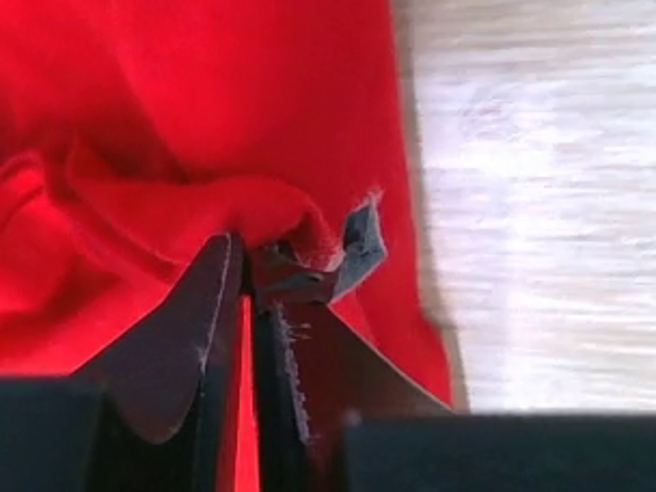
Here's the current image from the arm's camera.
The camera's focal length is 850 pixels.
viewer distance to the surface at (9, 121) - 8 inches
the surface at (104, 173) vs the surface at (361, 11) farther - the surface at (104, 173)
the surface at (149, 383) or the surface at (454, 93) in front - the surface at (149, 383)
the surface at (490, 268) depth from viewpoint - 8 inches
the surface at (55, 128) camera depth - 8 inches
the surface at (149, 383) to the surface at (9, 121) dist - 6 inches
